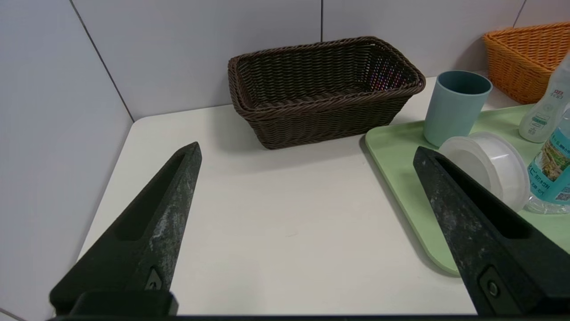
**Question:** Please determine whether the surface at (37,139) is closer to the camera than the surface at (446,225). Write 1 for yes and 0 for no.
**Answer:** 0

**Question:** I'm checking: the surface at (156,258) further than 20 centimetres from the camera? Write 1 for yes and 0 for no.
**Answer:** 0

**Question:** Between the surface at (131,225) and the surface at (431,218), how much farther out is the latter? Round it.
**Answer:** The distance from the camera to the surface at (431,218) minus the distance to the surface at (131,225) comes out to 29 centimetres.

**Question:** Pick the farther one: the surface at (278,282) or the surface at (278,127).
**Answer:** Of the surface at (278,282) and the surface at (278,127), the one sitting further away is the surface at (278,127).

